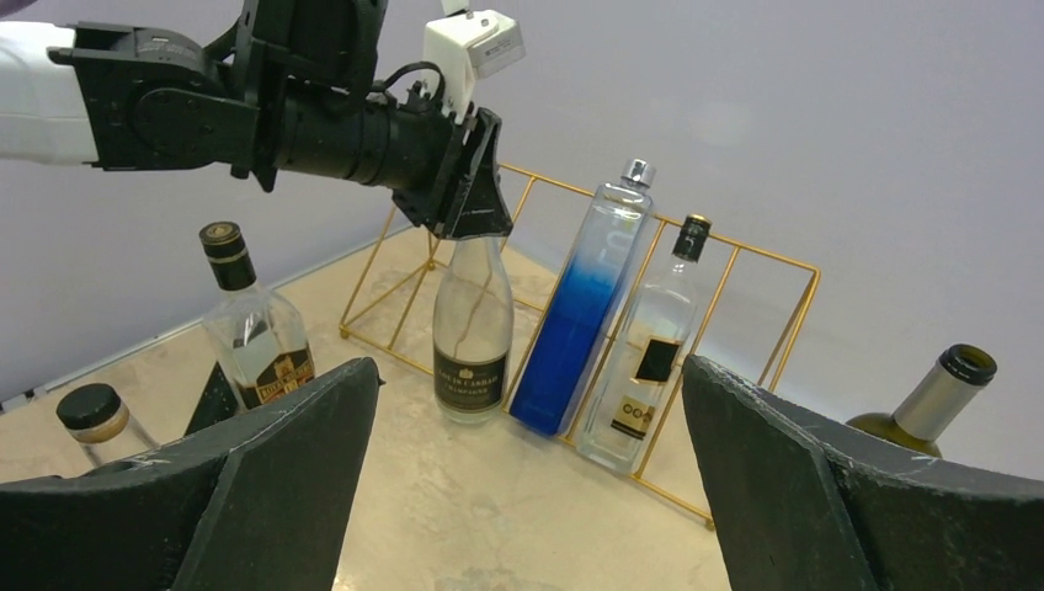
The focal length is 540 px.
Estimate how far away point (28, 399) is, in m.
0.622
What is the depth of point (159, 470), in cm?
7.3
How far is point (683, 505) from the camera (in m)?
0.545
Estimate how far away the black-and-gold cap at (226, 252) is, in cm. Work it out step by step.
True size ~ 5.4 cm
Opposite edges: (216, 221), (238, 288)
Size in pixels = sqrt((238 - 216)**2 + (288 - 221)**2) = 71 px
Distance from the camera = focal length * true size / size in pixels = 540 * 5.4 / 71 = 41.1 cm
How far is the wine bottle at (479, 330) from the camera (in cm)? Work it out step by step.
True size ~ 7.9 cm
Opposite edges: (432, 330), (512, 330)
Size in pixels = 512 - 432 = 80 px
Distance from the camera = focal length * true size / size in pixels = 540 * 7.9 / 80 = 53.3 cm
